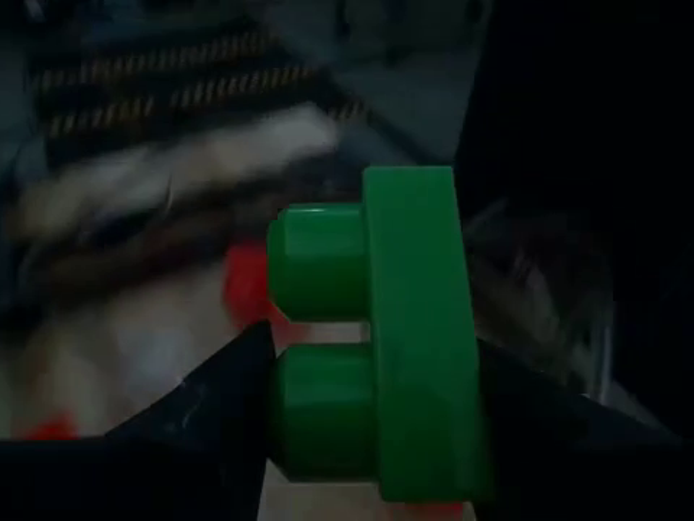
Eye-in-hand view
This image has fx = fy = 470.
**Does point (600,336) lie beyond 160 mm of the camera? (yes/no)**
yes

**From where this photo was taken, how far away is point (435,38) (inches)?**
The depth is 113.4 in.

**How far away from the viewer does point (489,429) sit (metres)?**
About 0.081 m.

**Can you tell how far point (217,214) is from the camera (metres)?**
Approximately 0.402 m.

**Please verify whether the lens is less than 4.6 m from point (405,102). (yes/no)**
yes

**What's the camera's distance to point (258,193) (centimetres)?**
The depth is 42.6 cm.

